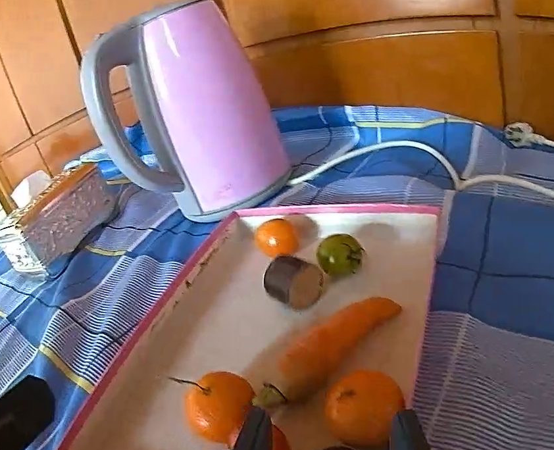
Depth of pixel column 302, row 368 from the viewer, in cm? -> Roughly 20.2 cm.
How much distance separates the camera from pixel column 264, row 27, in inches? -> 21.3 in or so.
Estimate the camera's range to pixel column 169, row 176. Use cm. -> Somewhere near 41.4 cm.
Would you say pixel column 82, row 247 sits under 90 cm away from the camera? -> Yes
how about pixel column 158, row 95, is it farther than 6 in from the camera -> Yes
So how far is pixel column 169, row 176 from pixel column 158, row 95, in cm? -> approx 8.7 cm
